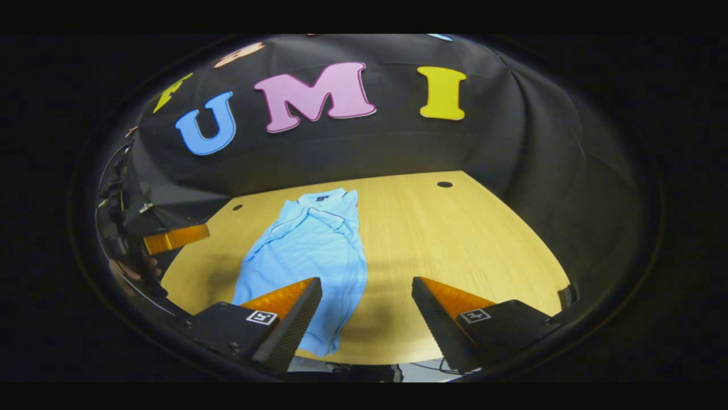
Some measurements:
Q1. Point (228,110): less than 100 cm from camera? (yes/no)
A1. yes

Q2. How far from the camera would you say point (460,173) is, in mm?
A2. about 703 mm

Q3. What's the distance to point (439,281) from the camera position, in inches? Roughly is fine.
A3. about 11 in

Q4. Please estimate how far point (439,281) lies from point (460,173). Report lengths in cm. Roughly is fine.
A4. about 60 cm

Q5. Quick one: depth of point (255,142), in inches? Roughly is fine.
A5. about 23 in

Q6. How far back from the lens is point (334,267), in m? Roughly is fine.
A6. about 0.36 m

